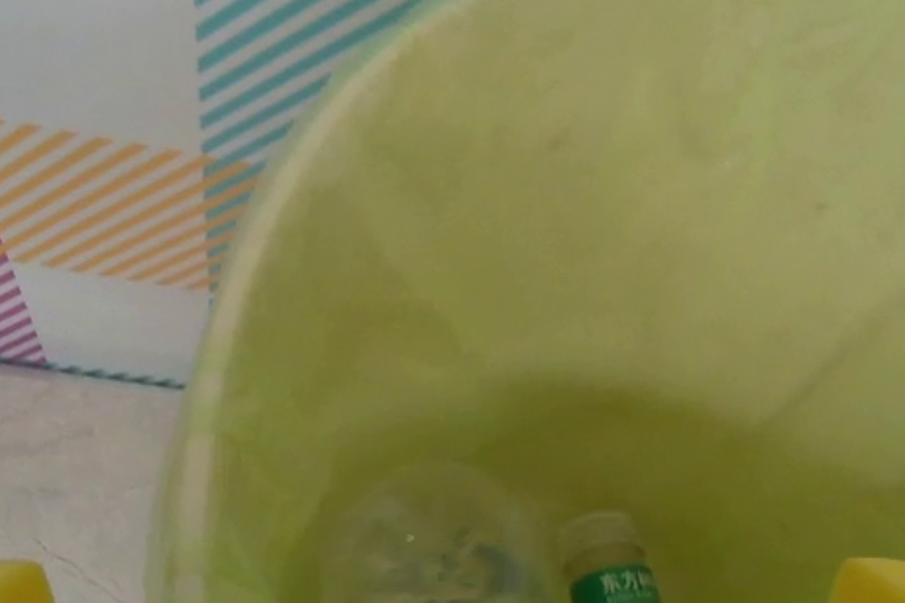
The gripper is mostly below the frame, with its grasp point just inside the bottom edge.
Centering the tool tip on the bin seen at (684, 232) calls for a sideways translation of 7.6 cm to the right.
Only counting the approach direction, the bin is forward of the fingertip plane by 15.3 cm.
